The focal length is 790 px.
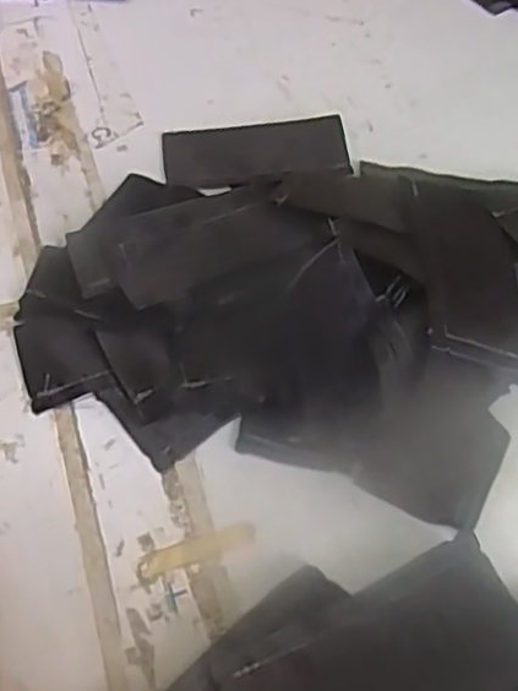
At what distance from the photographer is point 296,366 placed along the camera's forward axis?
0.355 m

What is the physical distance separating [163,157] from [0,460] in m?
0.217

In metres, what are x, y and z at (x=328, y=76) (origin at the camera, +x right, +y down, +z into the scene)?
(0.050, -0.193, 0.545)

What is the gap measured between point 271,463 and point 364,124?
258 millimetres

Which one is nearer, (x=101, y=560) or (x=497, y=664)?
(x=497, y=664)

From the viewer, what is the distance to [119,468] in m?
0.367

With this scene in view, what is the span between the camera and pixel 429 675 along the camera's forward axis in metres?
0.303

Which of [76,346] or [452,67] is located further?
[452,67]

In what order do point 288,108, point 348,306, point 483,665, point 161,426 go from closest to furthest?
point 483,665 < point 348,306 < point 161,426 < point 288,108

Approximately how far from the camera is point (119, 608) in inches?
13.17

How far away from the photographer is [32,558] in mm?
344

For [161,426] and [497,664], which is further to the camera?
[161,426]

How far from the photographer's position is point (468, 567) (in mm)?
330

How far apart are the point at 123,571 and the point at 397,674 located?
115 millimetres

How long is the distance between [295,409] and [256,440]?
2.4 centimetres

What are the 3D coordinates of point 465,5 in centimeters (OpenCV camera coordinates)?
(17.1, -27.8, 61.5)

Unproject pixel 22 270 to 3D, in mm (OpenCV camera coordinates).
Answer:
(-129, -42, 430)

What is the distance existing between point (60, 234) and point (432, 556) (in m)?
0.257

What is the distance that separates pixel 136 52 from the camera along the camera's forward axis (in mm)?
550

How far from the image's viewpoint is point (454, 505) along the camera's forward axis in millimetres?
352

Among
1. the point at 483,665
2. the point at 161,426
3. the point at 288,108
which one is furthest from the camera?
the point at 288,108

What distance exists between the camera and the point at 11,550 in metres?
0.345

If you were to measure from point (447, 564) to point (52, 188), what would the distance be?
304 millimetres
